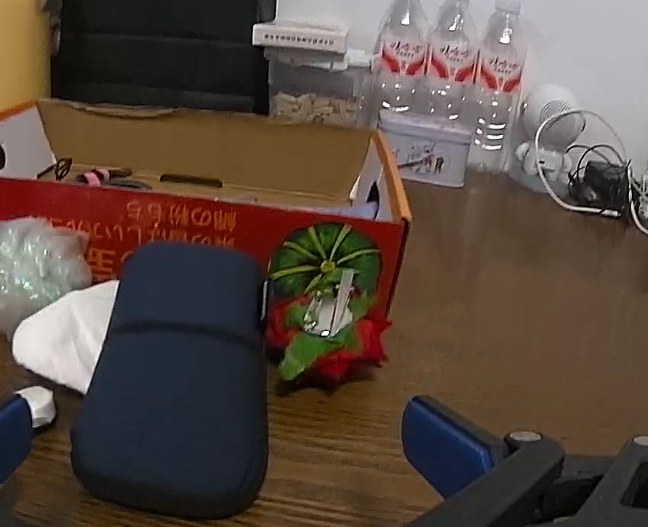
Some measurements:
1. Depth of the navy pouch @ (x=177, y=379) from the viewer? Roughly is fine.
About 21 cm
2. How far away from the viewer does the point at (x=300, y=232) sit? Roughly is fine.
About 29 cm
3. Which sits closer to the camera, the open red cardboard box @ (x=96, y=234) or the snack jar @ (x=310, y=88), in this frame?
The open red cardboard box
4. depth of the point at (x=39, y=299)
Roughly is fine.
About 24 cm
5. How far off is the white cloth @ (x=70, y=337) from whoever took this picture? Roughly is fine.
About 23 cm
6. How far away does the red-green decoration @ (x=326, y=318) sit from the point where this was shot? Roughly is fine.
About 27 cm
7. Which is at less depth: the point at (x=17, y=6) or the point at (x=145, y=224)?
The point at (x=145, y=224)
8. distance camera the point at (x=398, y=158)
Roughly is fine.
About 61 cm
